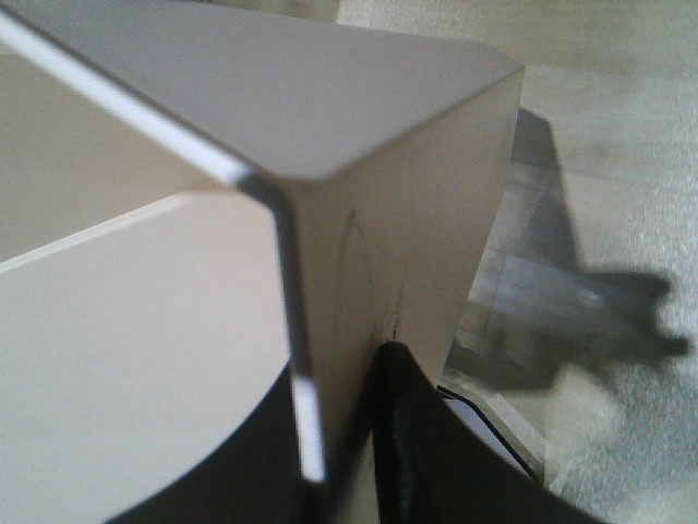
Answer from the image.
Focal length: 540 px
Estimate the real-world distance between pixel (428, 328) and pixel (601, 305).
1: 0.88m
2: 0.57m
2: 0.57m
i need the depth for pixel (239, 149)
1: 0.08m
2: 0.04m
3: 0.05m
1: 0.08m
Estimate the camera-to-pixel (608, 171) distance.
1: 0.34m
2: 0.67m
2: 0.67m
